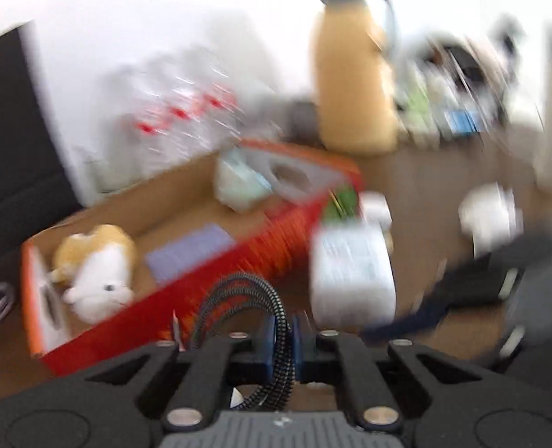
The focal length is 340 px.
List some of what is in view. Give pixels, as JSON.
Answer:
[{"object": "looped black braided cable", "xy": [240, 299]}]

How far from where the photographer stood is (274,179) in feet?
1.497

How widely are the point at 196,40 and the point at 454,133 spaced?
504mm

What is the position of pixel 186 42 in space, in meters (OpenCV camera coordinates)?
(-0.156, -0.316, 0.506)

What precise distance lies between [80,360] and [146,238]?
24.5 cm

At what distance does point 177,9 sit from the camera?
18.59 inches

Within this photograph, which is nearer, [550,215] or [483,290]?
[483,290]

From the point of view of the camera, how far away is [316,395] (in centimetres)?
20.3

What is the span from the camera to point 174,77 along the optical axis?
0.492 m

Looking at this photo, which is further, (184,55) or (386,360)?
(184,55)

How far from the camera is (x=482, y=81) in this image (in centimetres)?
79.1

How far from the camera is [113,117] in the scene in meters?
0.474

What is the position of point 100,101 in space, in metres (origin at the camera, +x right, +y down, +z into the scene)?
(-0.277, -0.195, 0.455)

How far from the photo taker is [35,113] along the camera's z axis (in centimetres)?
31.0

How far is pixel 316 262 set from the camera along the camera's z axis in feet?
0.871

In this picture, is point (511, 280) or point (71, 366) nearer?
point (511, 280)

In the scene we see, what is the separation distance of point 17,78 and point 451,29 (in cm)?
138.5

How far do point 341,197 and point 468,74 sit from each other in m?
0.785
